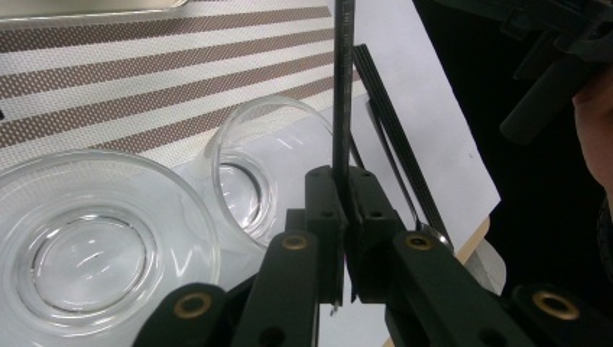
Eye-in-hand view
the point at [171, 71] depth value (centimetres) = 20.4
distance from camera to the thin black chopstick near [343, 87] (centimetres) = 9.5
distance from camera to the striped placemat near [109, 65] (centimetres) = 18.3
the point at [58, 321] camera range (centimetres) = 14.4
